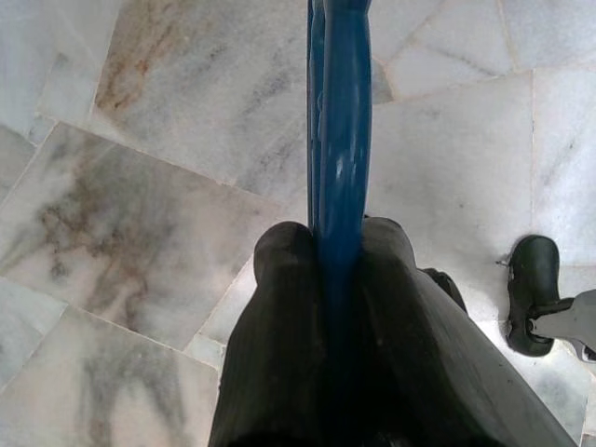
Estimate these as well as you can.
which is nearer, point (x=543, y=264) or point (x=365, y=30) point (x=365, y=30)
Let me know the depth of point (x=483, y=270). I need it in m. Digits only. 0.594
How far is point (x=431, y=246) from me, looking through this camera? I need it in m. Digits only. 0.596
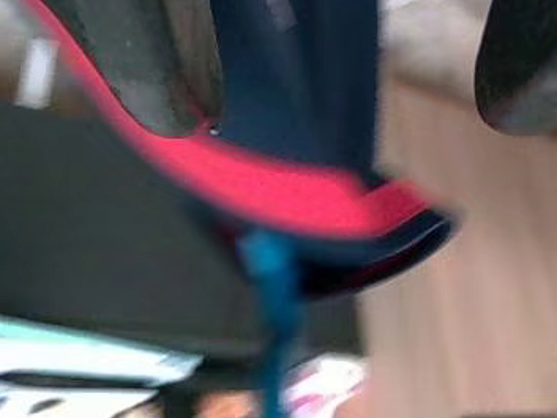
which is nearer, point (x=328, y=399) or point (x=199, y=111) point (x=199, y=111)
Let me know the depth of point (x=100, y=360). I need it in m. Digits only. 0.846
How far is point (x=343, y=401) from me, looking through this camera? I need it in m. Digits only. 1.051
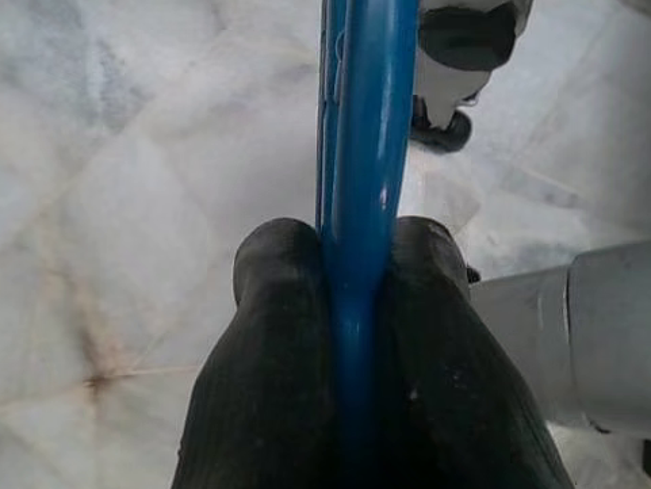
which is nearer, point (x=115, y=367) or point (x=370, y=306) point (x=370, y=306)
Let me know the depth of point (x=64, y=468). I need it in m. Digits only. 0.687
How far is point (x=141, y=235) from me, looking through this camera? I need it in m. Digits only. 0.712
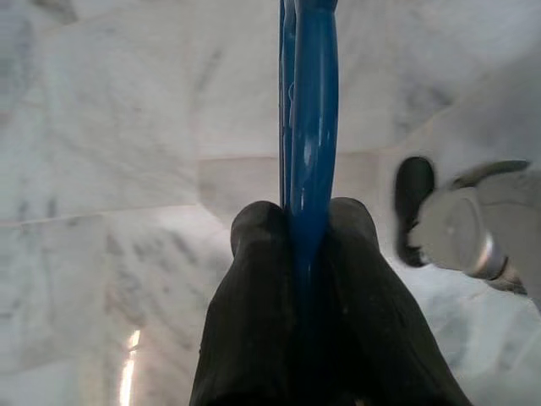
which is nearer, point (x=150, y=194) or point (x=434, y=35) point (x=434, y=35)
Let me know the depth of point (x=183, y=15). I need it in m. Digits only. 0.610
How far is point (x=221, y=96) from me, looking through this camera? I need it in m. Digits only. 0.620
